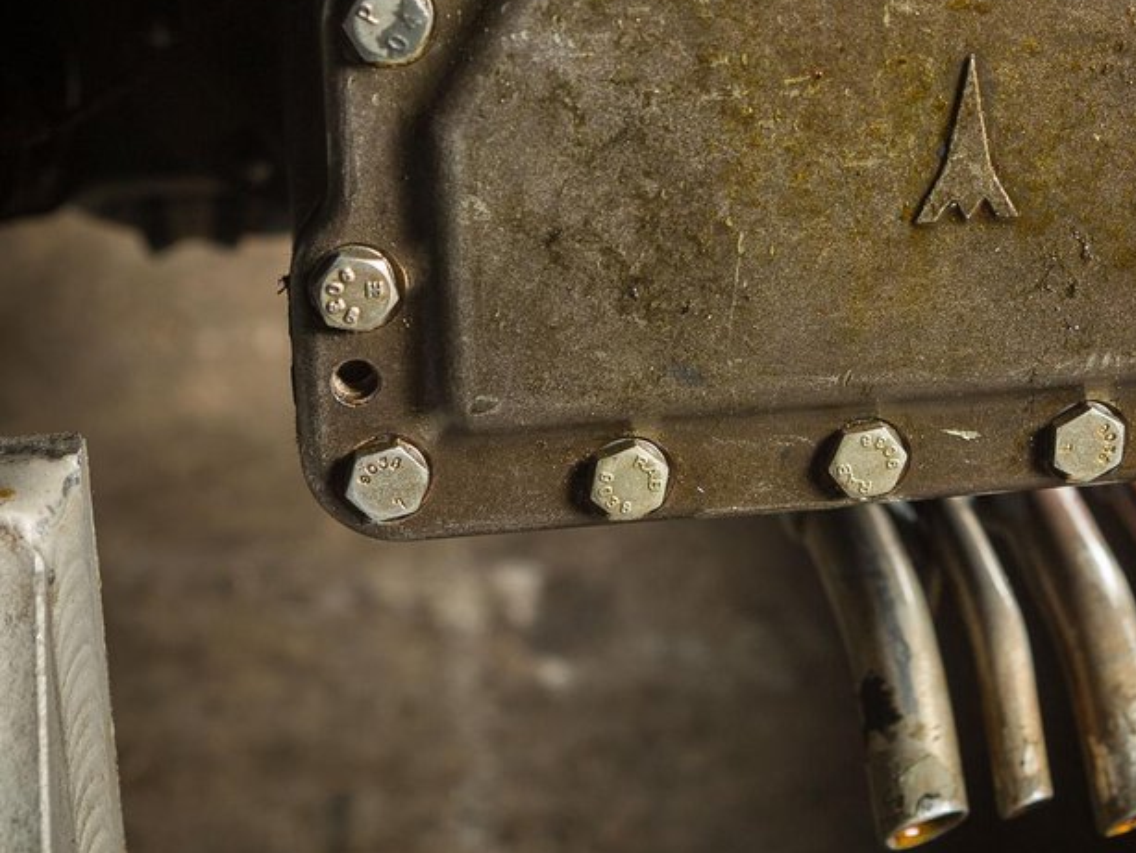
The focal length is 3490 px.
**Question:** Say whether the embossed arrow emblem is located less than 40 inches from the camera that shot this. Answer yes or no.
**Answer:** yes

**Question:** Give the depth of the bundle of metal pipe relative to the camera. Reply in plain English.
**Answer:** The bundle of metal pipe sits about 31.9 inches away.

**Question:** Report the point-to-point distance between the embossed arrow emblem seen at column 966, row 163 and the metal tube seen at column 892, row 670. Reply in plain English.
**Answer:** It comes to 5.9 inches.

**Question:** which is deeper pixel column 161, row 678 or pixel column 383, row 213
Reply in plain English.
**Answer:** I think pixel column 161, row 678.

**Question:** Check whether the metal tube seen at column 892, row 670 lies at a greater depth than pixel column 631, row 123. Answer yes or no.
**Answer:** yes

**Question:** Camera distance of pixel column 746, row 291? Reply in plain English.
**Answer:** Roughly 27.8 inches.

